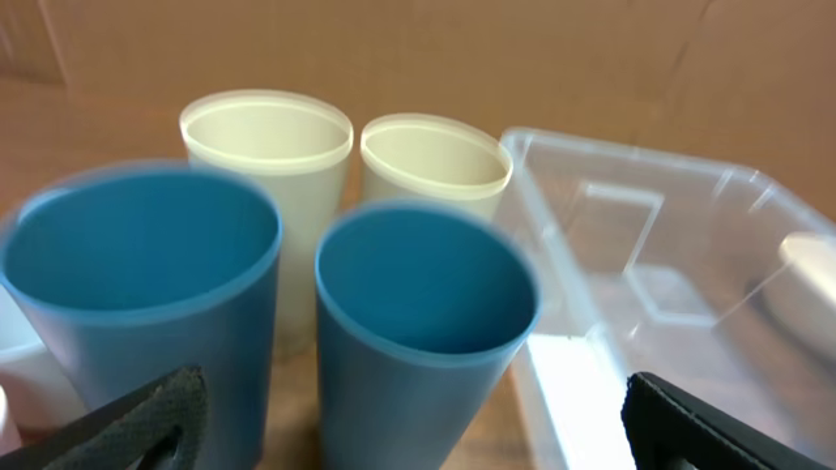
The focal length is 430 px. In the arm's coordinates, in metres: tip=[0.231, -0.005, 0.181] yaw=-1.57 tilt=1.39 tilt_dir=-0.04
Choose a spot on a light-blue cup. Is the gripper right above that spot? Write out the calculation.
Light-blue cup: pixel (427, 286)
Where the gripper would land: below the image
Gap right in the image ≈ 0.019 m
Gap up in the image ≈ 0.109 m
Image right, in the arm's axes = (cos(yaw), sin(yaw)) = (cos(-1.57), sin(-1.57)) = (0.001, -1.000)
Image up, in the arm's axes = (-sin(yaw), cos(yaw)) = (1.000, 0.001)
Move = gap right × image right + gap up × image up = 0.019 × (0.001, -1.000) + 0.109 × (1.000, 0.001) = (0.109, -0.019) m
New position = tip + move = (0.231, -0.005) + (0.109, -0.019) = (0.340, -0.024) m
Distance to move = √(0.109² + (-0.019)²) = 0.111 m
Lined up (within 0.02 m)? 0.111 ≥ 0.02, so no
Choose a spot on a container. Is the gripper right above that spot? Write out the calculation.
Container: pixel (648, 229)
Where the gripper would land: below the image
Gap right in the image ≈ 0.273 m
Gap up in the image ≈ 0.309 m
Image right, in the arm's axes = (cos(yaw), sin(yaw)) = (cos(-1.57), sin(-1.57)) = (0.001, -1.000)
Image up, in the arm's axes = (-sin(yaw), cos(yaw)) = (1.000, 0.001)
Move = gap right × image right + gap up × image up = 0.273 × (0.001, -1.000) + 0.309 × (1.000, 0.001) = (0.309, -0.273) m
New position = tip + move = (0.231, -0.005) + (0.309, -0.273) = (0.540, -0.278) m
Distance to move = √(0.309² + (-0.273)²) = 0.412 m
Lined up (within 0.02 m)? 0.412 ≥ 0.02, so no
